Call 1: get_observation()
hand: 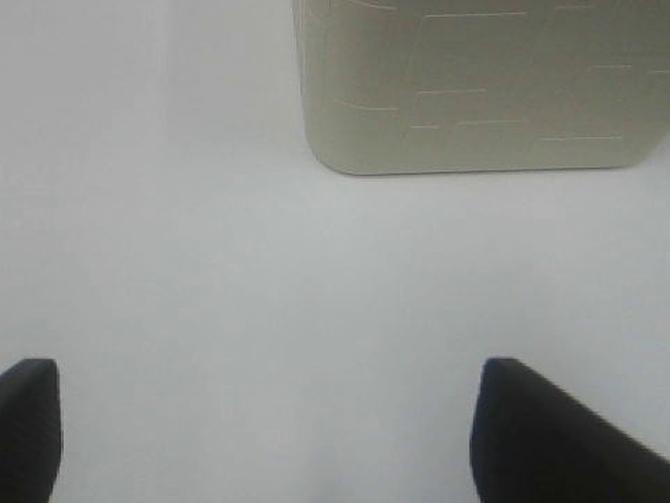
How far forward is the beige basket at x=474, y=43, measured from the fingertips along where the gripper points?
0.226 m
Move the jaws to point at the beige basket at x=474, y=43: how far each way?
Right by 0.100 m, up by 0.037 m
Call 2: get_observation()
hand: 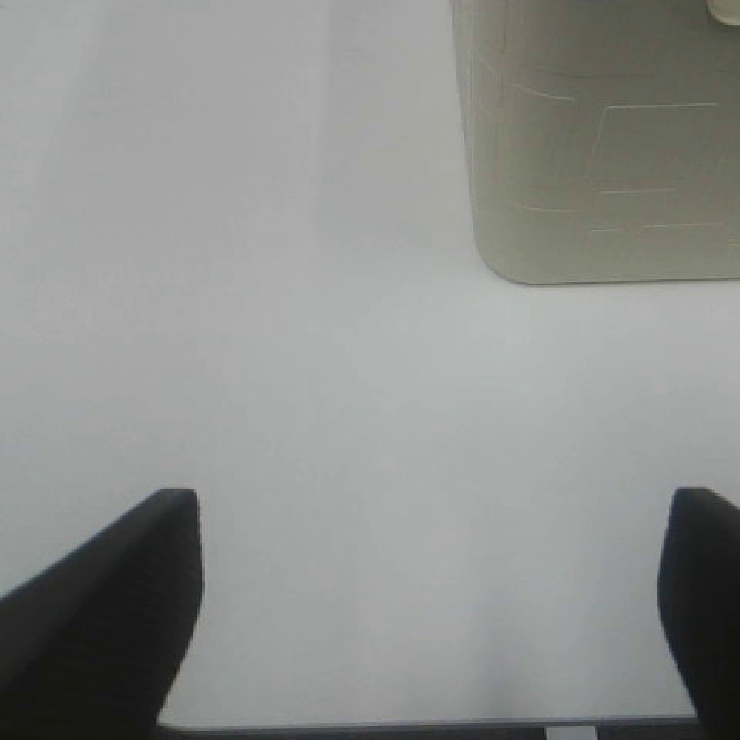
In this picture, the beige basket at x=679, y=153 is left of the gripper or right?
Right
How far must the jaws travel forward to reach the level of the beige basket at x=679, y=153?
0.232 m
